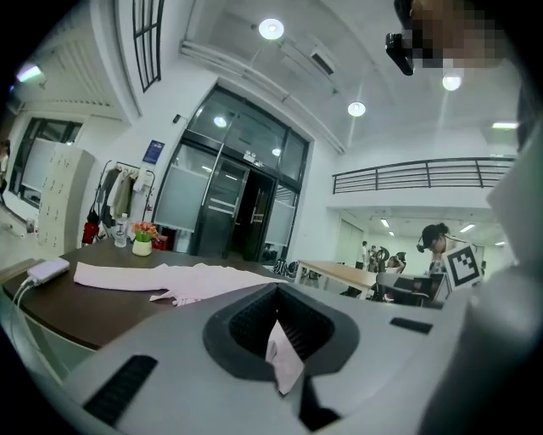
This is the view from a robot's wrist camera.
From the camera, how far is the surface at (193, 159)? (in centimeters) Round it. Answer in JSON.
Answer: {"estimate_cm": 241}
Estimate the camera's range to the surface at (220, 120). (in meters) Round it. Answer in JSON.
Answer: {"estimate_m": 2.63}
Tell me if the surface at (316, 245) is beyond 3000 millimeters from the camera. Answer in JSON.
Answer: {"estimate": true}
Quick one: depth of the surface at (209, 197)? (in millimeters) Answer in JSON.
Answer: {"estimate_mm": 2627}
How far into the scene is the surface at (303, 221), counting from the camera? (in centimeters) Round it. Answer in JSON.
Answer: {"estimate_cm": 374}
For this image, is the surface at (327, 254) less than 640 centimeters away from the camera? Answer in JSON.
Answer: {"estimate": true}
